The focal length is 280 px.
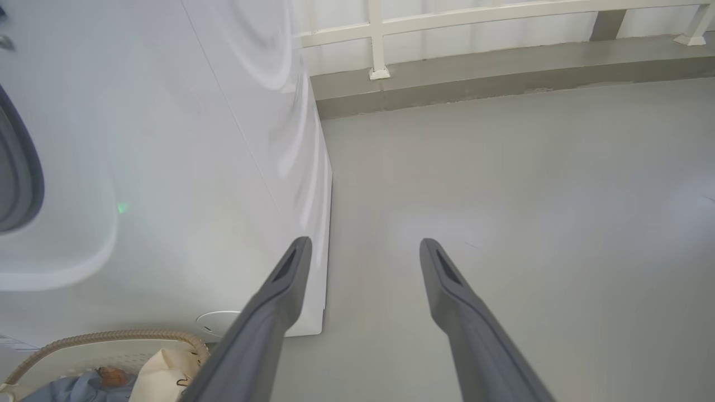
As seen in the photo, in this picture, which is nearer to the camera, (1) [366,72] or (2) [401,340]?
(2) [401,340]

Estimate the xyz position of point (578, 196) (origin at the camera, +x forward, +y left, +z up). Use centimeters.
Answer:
(54.4, -44.9, 0.9)

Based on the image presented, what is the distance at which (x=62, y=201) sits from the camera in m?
0.23

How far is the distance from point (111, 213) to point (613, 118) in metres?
1.06

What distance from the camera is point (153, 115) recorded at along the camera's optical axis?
0.16 m

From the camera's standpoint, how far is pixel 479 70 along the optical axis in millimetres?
868

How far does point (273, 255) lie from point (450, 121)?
2.398 ft

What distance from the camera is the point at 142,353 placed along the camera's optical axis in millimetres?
335

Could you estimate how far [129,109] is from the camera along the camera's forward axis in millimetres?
154

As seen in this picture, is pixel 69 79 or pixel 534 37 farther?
pixel 534 37

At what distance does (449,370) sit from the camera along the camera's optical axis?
360mm

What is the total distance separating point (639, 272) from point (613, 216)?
124 mm

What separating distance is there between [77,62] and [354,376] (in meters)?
0.42

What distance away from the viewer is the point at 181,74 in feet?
0.50

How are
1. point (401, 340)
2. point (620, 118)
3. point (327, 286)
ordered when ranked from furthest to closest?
point (620, 118) → point (327, 286) → point (401, 340)

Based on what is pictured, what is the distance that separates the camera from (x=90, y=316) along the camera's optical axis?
1.100ft

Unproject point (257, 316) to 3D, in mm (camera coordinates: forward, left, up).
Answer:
(67, 24, -29)
